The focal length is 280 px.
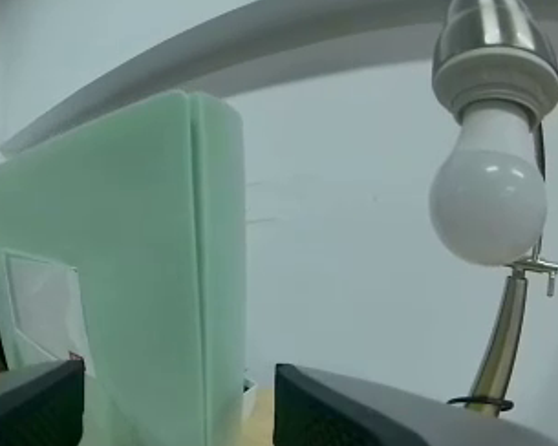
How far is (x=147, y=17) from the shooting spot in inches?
25.65

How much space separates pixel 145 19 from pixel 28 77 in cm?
88.2

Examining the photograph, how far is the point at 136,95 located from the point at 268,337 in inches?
36.67

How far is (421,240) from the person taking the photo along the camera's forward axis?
0.642 meters

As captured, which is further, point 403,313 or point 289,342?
point 289,342

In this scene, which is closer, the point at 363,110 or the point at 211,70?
the point at 363,110

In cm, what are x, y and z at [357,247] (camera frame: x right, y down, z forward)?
(18.8, 5.7, 68.9)

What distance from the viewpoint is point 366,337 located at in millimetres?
691

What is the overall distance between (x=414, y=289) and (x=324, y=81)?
0.529m

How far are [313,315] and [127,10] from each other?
1.077m

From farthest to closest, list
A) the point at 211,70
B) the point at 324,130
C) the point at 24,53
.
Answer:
the point at 24,53, the point at 211,70, the point at 324,130

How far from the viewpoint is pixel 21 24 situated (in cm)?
94.1

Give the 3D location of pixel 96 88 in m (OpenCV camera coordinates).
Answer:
(-0.617, -0.506, 0.790)

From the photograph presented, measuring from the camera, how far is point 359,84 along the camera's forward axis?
65.3 centimetres

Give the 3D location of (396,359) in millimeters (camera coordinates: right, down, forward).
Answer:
(306, 326, 671)

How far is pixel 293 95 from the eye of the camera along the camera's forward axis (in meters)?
0.704

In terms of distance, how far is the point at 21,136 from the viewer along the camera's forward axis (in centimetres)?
103.0

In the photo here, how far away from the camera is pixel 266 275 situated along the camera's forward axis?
0.763m

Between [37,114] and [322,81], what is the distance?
3.953 feet

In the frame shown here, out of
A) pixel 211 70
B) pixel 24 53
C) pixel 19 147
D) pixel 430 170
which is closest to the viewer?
pixel 430 170

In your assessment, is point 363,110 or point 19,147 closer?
point 363,110

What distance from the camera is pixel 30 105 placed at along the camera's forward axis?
36.01 inches

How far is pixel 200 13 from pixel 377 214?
0.652 metres
